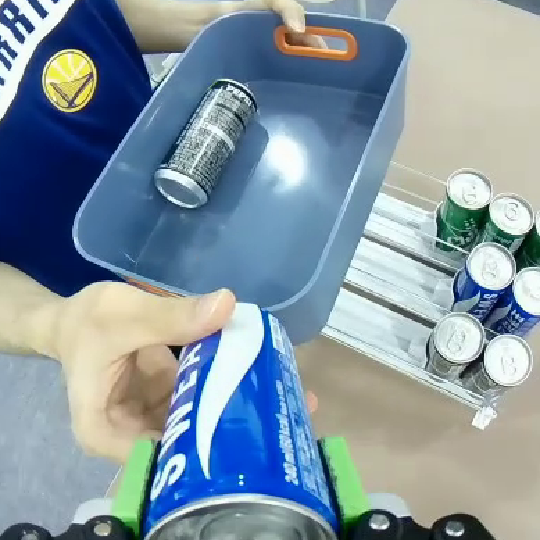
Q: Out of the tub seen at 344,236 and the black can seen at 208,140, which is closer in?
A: tub
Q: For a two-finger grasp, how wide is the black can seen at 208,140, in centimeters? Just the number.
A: 5.2
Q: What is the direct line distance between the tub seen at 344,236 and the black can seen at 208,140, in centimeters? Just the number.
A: 17.8
